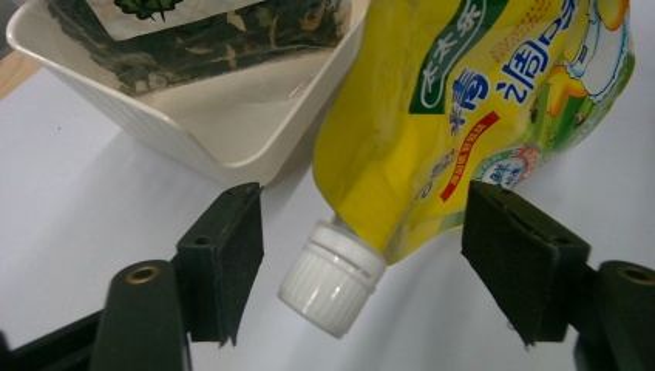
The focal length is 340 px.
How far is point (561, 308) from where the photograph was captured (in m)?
0.069

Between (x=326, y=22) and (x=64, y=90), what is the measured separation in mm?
221

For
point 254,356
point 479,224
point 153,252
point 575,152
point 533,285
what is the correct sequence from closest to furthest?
point 533,285 → point 479,224 → point 254,356 → point 153,252 → point 575,152

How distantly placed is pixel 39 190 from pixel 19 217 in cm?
2.0

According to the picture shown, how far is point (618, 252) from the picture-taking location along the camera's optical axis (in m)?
0.202

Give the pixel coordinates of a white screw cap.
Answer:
(332, 279)

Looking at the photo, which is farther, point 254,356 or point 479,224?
point 254,356

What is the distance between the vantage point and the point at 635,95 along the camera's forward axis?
0.819 feet

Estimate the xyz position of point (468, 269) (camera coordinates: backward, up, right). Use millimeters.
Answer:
(-201, -50, 85)

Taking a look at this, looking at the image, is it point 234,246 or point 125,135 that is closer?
point 234,246

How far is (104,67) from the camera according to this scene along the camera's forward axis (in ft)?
0.655

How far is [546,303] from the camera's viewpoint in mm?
69

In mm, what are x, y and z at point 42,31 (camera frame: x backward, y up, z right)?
(-182, 84, -156)

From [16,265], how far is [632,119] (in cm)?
42.9

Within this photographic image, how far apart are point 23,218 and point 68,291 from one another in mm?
66

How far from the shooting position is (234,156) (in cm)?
23.5

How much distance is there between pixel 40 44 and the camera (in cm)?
18.0

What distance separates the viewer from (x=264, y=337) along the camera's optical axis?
0.617ft
